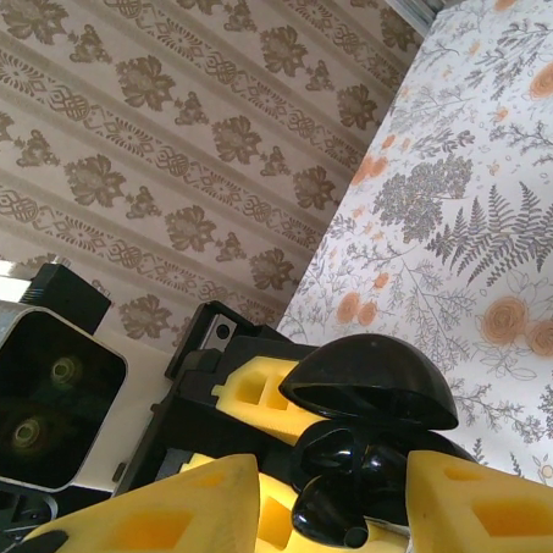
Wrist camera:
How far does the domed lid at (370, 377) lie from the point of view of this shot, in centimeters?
About 9.9 centimeters from the camera.

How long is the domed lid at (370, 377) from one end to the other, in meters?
Maybe 0.034 meters.

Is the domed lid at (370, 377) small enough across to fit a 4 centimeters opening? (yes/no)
Yes.

